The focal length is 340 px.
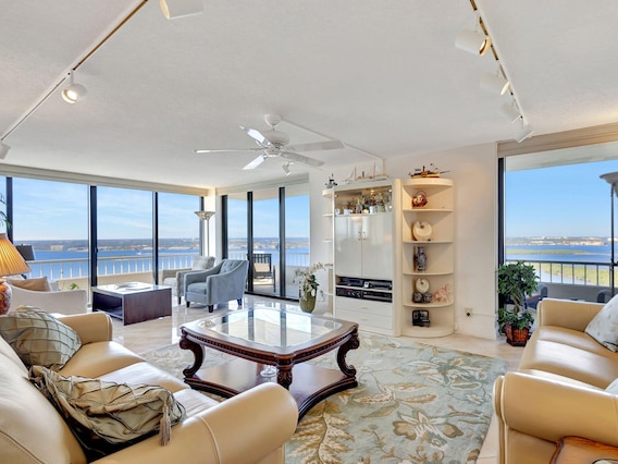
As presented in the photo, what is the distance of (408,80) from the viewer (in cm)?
234

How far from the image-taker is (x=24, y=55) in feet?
6.81

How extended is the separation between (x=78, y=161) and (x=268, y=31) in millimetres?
4357

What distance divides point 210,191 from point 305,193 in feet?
8.59

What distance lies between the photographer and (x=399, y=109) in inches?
114

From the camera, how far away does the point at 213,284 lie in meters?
5.27

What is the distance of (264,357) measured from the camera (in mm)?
2262

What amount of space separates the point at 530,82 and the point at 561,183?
7.30 ft

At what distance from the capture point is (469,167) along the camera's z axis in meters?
4.07

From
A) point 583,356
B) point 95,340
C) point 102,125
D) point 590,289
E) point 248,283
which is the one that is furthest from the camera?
point 248,283

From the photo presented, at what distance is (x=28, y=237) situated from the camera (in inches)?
227

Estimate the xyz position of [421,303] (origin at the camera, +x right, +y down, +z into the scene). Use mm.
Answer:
(1429, 902, 4180)

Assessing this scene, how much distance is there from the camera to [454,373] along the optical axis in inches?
114

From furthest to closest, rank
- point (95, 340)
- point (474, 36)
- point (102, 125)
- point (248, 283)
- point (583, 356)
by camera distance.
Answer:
point (248, 283), point (102, 125), point (95, 340), point (583, 356), point (474, 36)

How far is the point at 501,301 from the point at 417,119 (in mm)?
2477

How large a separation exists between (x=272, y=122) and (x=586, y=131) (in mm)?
3217

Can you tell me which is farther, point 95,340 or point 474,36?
point 95,340

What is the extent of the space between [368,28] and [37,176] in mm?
5763

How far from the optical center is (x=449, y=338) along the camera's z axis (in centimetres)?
396

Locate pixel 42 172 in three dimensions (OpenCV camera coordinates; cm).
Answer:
(-413, -92, 542)

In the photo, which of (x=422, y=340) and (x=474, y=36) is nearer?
(x=474, y=36)

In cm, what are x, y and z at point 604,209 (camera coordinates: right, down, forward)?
(329, -25, 359)
